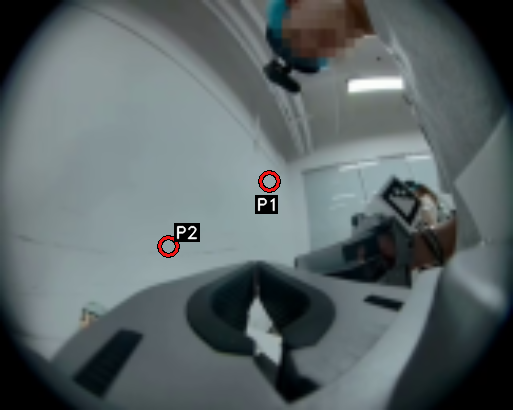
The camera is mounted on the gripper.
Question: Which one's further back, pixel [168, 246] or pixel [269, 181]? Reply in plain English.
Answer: Farther: pixel [269, 181]

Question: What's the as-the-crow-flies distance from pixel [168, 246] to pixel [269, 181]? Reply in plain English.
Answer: Approximately 1.18 m.

